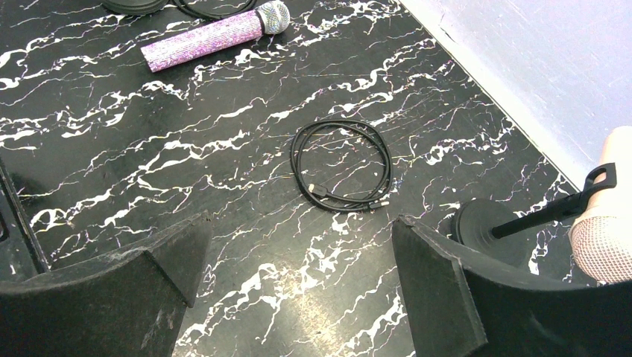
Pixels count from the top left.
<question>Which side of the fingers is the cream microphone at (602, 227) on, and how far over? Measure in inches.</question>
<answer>Right: 8.6 inches</answer>
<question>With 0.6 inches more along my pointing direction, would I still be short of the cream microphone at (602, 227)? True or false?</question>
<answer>True</answer>
